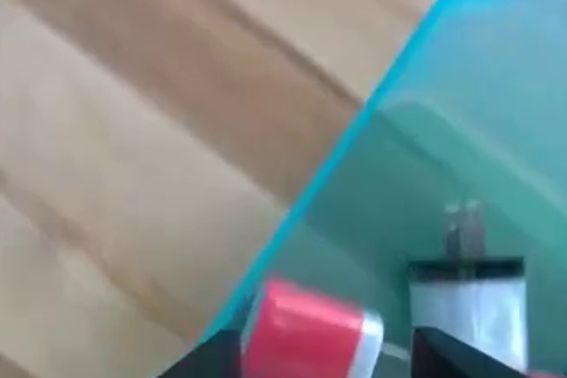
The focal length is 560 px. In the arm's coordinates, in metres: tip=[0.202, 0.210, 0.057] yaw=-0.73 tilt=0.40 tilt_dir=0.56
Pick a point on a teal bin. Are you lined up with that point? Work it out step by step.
Teal bin: pixel (533, 116)
Where the gripper would land: (313, 330)
Gap right in the image ~ 0.085 m
Gap up in the image ~ 0.069 m
Image right, in the arm's axes = (cos(yaw), sin(yaw)) = (cos(-0.73), sin(-0.73)) = (0.745, -0.667)
Image up, in the arm's axes = (-sin(yaw), cos(yaw)) = (0.667, 0.745)
Move = gap right * image right + gap up * image up = 0.085 * (0.745, -0.667) + 0.069 * (0.667, 0.745) = (0.109, -0.005) m
Goal = tip + move = (0.202, 0.210) + (0.109, -0.005) = (0.311, 0.205) m
Length of the move = sqrt(0.109**2 + (-0.005)**2) = 0.109 m
Lined up (within 0.02 m)? 0.109 >= 0.02, so no
